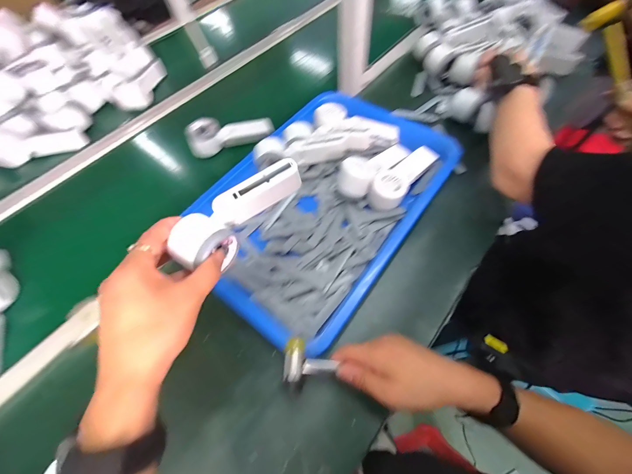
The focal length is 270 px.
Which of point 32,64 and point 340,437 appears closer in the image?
point 340,437

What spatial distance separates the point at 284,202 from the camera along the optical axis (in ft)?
1.617

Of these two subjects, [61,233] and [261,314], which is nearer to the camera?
[261,314]

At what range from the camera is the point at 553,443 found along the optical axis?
0.298 meters

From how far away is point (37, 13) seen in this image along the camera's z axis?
79.9cm

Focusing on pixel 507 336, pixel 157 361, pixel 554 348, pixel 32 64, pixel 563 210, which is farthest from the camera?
pixel 32 64

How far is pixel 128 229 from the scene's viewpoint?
566 mm

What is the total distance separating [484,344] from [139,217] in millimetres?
664

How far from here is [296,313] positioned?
392 millimetres

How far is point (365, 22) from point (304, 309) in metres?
0.560

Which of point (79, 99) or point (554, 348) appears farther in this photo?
point (79, 99)

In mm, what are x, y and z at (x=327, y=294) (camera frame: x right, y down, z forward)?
(16, 84, 396)

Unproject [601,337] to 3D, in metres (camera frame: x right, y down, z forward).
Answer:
(0.424, 0.150, 0.400)

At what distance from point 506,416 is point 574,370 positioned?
30.4 centimetres

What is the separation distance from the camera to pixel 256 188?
0.977 feet

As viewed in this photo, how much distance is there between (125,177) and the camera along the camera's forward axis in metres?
0.561

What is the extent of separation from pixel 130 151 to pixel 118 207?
0.120 meters

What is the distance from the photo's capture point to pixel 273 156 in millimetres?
475

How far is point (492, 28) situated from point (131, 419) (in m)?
1.013

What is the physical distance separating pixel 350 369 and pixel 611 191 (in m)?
0.335

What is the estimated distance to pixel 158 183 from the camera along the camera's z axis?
0.605 metres

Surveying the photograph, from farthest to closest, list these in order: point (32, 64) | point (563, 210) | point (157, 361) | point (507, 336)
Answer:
point (32, 64) > point (507, 336) > point (563, 210) > point (157, 361)

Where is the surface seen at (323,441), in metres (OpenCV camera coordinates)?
(0.010, 0.257, 0.338)
